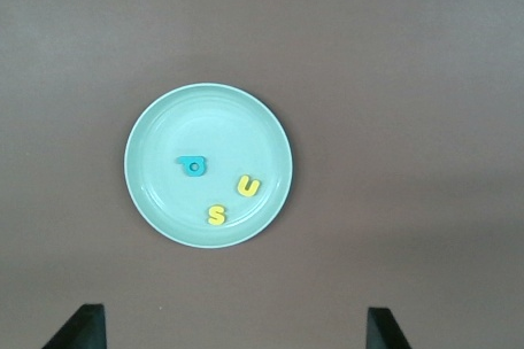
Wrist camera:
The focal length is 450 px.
**gripper has to go right for the blue plate at pixel (203, 137)? Return a boolean.**
false

**After a 200 mm push forward along its pointing axis, is the end effector still shy of the blue plate at pixel (203, 137)? Return a boolean.**
true

**State the up/down offset of the blue plate at pixel (203, 137) from the gripper's pointing line in the gripper frame.**
Moving 38 mm up aligns it.

